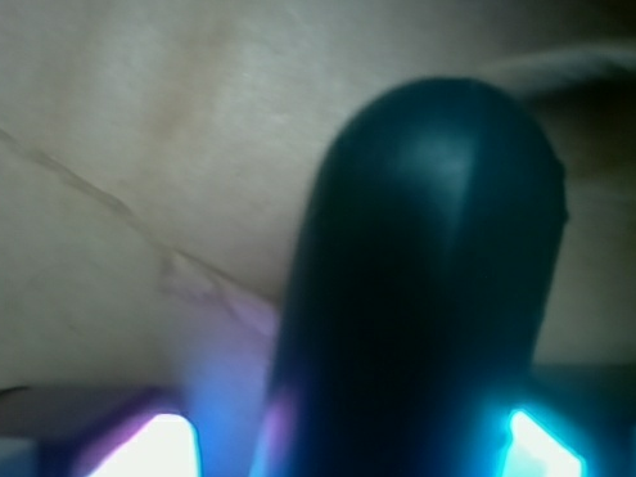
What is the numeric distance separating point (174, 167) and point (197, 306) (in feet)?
0.069

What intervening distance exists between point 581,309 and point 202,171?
0.060 m

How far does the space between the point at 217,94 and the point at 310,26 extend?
17 mm

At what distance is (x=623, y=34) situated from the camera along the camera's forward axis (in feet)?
0.203

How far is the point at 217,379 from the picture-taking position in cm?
6.3

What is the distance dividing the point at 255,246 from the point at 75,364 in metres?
0.034

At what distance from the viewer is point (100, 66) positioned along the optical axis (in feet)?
0.206

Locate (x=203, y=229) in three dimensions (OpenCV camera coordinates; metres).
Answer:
(-0.017, -0.001, 0.063)

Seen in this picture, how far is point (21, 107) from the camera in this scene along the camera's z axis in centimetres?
6.2

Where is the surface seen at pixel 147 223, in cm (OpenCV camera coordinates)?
(-2.6, -0.2, 6.3)

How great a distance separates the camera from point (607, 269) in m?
0.061

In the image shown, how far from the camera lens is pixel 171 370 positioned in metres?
0.063

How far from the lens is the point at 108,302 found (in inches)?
2.48

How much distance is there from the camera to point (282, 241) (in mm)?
63

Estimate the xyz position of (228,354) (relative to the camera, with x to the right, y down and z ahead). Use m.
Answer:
(-0.014, 0.017, 0.063)

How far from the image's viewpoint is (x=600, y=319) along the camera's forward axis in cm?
6.1

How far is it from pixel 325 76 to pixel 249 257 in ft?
0.094

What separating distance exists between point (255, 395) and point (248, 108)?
4.3 cm
